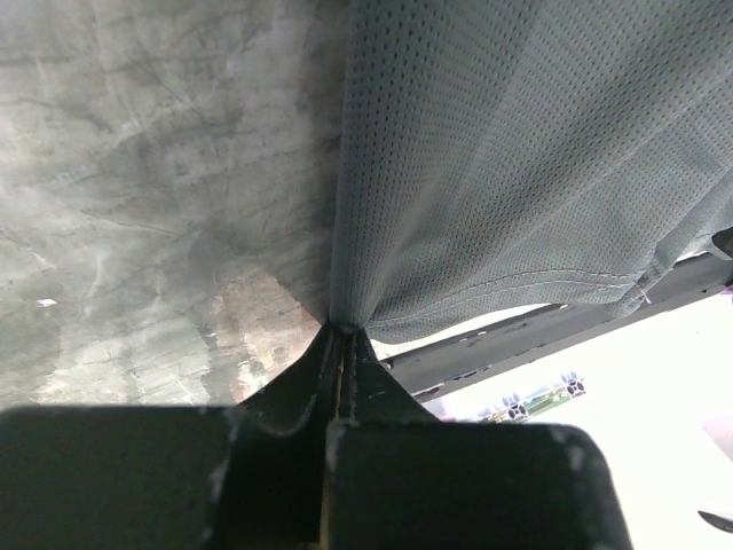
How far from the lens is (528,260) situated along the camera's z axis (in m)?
0.148

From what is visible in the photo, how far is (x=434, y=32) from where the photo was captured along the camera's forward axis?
0.203ft

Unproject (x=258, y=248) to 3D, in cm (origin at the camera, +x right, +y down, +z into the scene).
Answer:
(-2.3, -0.7, 9.8)

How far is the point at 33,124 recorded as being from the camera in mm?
57

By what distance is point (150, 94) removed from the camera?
0.193 ft

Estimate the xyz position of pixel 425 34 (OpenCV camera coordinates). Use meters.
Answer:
(0.008, -0.034, 0.061)

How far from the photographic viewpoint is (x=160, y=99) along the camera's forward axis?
6.0 cm

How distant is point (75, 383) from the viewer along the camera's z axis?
122mm

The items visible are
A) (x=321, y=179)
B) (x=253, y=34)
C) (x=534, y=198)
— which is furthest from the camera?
(x=534, y=198)

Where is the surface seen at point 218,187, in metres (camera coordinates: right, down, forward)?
(-0.026, -0.016, 0.078)

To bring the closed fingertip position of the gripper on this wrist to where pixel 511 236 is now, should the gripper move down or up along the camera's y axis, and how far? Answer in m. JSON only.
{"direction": "up", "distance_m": 0.029}

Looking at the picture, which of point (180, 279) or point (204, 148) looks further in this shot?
point (180, 279)

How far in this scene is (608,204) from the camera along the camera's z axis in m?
0.131

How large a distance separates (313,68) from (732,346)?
3.633 feet

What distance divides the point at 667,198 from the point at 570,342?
0.222 metres

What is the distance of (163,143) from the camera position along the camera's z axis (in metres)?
0.066

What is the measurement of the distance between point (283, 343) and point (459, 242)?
6.8 centimetres

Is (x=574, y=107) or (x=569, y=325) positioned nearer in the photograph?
(x=574, y=107)

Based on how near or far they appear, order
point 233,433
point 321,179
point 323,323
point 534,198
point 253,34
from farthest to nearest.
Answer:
point 323,323 > point 534,198 > point 321,179 > point 253,34 > point 233,433

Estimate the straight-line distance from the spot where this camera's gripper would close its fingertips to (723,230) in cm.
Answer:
18.2

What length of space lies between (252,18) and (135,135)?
0.078 feet

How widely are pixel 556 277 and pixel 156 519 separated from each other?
157 millimetres

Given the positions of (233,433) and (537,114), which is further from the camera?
(537,114)

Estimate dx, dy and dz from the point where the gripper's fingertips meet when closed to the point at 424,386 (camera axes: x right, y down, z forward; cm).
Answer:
(4.3, 5.0, 12.9)

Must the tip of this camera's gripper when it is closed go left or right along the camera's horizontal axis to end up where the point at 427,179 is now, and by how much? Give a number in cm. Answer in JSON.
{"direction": "right", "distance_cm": 1.9}

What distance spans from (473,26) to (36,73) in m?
0.057

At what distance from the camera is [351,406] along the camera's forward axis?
81 mm
